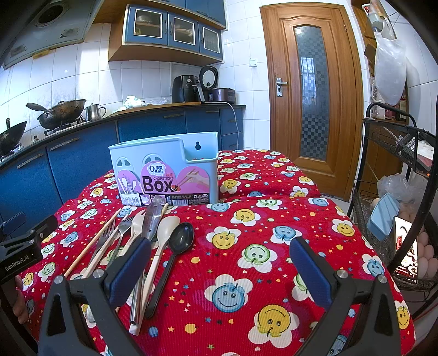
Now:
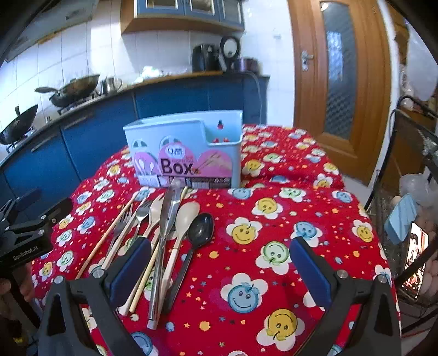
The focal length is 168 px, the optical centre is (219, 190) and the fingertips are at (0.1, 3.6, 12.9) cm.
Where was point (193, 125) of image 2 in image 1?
[173, 143]
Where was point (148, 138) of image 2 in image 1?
[131, 157]
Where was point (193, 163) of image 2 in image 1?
[173, 179]
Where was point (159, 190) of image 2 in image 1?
[141, 207]
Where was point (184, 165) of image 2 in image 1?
[165, 182]
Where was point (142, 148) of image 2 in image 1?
[126, 167]
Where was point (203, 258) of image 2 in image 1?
[184, 264]
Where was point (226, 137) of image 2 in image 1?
[204, 156]
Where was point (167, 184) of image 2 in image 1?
[148, 202]
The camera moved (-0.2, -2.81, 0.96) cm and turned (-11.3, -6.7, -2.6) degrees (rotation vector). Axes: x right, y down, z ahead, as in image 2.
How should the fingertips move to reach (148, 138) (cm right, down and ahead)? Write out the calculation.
In image 1: (131, 157)
Lens distortion: large, but it has little effect on this depth
With the camera's turn undone = (131, 157) rotated by (11.3, 6.7, 2.6) degrees = (153, 120)
Disparity in y = 120 - 138 = -18 px
Pixels from centre = 120 - 190 = -70 px
Depth = (focal length * move down - pixels from centre * move ahead) / disparity = (168 * (-2.81) - (-70) * 0.96) / (-18) = (-472.08 - (-67.2)) / (-18) = -404.88 / (-18) = 22.5 cm
Right of the camera ≈ -10.6 cm
Down from the camera ≈ -7.7 cm
Offset = (right, down, depth) - fingertips = (-10.6, -7.7, 22.5) - (0.1, 3.6, 12.9) = (-10.7, -11.3, 9.6) cm
Between the fingers? no
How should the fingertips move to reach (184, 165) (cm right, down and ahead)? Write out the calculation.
In image 1: (165, 182)
Lens distortion: small
With the camera's turn undone = (165, 182) rotated by (11.3, 6.7, 2.6) degrees = (186, 147)
Disparity in y = 147 - 165 = -18 px
Pixels from centre = 147 - 190 = -43 px
Depth = (focal length * move down - pixels from centre * move ahead) / disparity = (168 * (-2.81) - (-43) * 0.96) / (-18) = (-472.08 - (-41.28)) / (-18) = -430.8 / (-18) = 23.9 cm
Right of the camera = (x - centre x) * depth / focal length = (184 - 219) * 23.9 / 168 = -5.0 cm
Down from the camera = (y - centre y) * depth / focal length = (165 - 190) * 23.9 / 168 = -3.6 cm
Offset = (right, down, depth) - fingertips = (-5.0, -3.6, 23.9) - (0.1, 3.6, 12.9) = (-5.1, -7.2, 11.0) cm
Between the fingers? no
